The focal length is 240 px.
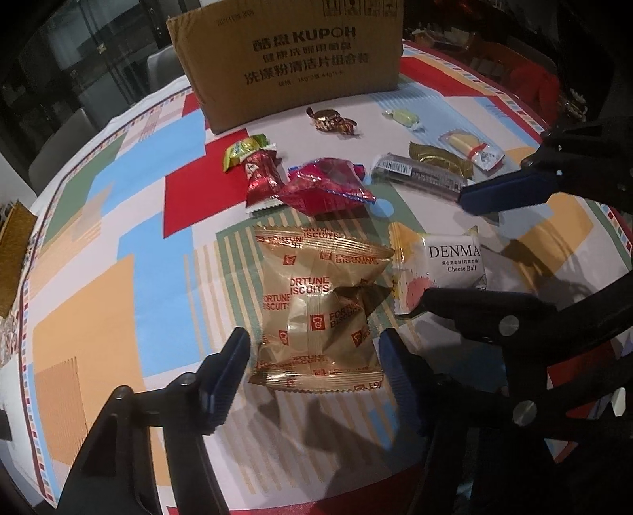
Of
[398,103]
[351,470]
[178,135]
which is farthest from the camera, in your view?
[178,135]

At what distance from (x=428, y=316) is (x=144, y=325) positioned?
0.622ft

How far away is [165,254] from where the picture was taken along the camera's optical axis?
0.165 meters

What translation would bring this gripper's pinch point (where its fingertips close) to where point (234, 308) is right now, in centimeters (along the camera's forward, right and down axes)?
(1.1, -4.8, -1.1)

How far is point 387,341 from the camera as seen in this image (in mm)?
104

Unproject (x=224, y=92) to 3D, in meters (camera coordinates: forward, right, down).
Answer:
(0.181, -0.088, -0.174)

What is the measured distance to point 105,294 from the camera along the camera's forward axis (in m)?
0.158

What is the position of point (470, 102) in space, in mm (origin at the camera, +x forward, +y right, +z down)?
(222, 215, -228)

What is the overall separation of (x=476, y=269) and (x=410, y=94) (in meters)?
0.250

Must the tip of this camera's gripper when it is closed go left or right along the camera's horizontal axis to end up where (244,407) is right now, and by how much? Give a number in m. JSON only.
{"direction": "left", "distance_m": 0.038}

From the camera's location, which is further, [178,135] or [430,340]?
[178,135]

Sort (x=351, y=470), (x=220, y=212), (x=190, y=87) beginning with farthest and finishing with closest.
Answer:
(x=190, y=87) → (x=220, y=212) → (x=351, y=470)

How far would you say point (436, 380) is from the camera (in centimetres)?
7.3

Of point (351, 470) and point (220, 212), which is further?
point (220, 212)

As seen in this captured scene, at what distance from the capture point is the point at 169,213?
0.183 m

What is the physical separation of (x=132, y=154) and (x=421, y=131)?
37.9 centimetres

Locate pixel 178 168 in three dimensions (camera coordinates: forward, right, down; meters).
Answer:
(0.209, -0.141, -0.105)

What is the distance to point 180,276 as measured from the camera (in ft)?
0.509

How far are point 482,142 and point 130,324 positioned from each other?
0.346 m

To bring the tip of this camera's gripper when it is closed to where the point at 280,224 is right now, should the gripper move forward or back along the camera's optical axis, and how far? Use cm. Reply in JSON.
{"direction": "forward", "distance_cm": 3.2}

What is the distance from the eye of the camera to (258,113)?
0.721ft

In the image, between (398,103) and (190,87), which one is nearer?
(398,103)

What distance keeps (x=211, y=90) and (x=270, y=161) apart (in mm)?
112

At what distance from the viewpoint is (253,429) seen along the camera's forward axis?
4.34 inches

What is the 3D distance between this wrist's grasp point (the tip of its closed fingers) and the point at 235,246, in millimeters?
78

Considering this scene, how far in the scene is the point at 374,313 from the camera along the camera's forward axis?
0.429ft

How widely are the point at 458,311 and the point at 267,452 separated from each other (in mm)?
119
